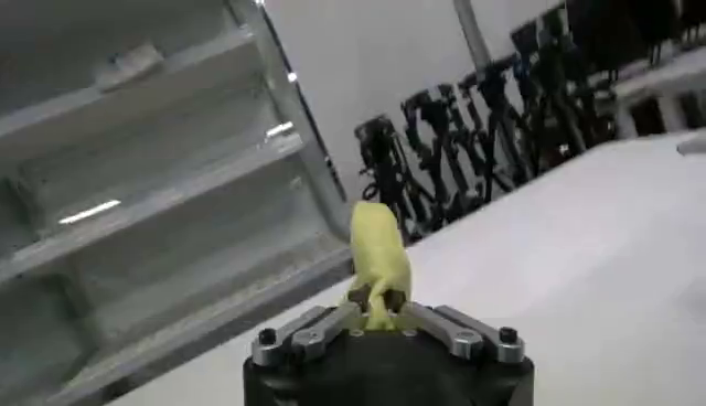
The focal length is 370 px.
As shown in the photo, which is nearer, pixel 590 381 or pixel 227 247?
pixel 590 381

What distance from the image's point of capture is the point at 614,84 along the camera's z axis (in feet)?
5.313

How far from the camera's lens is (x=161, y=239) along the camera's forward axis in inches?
51.69

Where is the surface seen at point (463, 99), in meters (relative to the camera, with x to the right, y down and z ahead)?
(0.471, -0.462, 1.559)

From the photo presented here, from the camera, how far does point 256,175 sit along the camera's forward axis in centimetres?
138.5

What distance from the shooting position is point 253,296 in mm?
1034

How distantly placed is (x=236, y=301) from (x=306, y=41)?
1154 millimetres

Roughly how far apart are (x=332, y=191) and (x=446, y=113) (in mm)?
573

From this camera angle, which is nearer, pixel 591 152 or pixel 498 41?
pixel 591 152

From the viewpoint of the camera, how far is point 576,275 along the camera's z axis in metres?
0.365

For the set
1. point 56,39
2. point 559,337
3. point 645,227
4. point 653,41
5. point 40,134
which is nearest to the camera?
point 559,337

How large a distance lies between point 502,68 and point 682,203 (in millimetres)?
1073

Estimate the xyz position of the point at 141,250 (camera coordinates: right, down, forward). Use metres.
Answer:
(-0.762, 0.156, 1.299)

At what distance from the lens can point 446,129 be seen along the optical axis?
1352 millimetres

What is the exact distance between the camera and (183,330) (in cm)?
100.0

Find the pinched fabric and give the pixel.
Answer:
(378, 256)

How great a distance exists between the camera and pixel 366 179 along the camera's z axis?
1.672 meters

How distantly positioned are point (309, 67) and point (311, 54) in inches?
2.38
